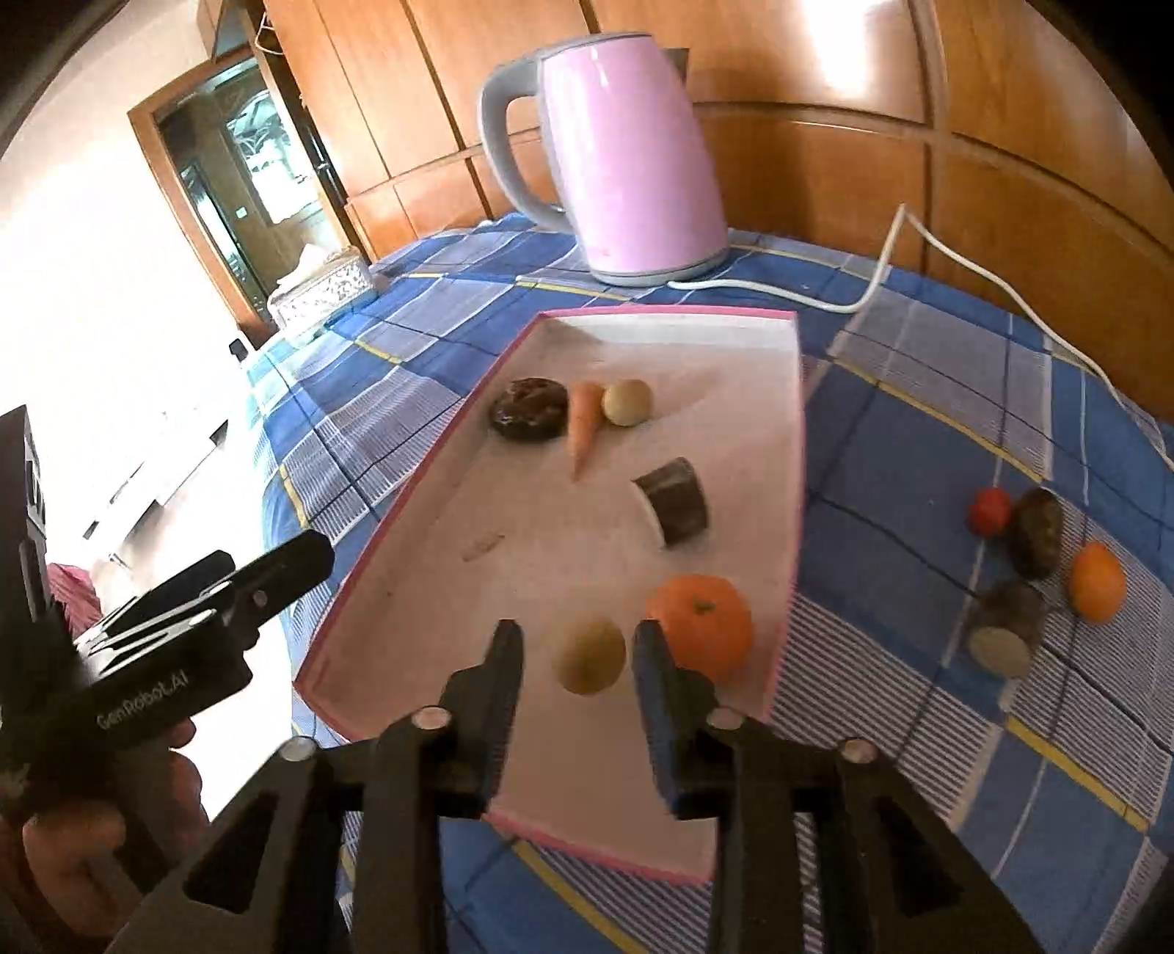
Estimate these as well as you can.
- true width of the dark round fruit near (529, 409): 5 centimeters
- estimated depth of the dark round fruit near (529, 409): 25 centimeters
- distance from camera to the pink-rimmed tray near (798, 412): 19 centimeters
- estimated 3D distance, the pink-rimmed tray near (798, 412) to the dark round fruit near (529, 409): 15 centimeters
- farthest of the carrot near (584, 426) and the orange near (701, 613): The carrot
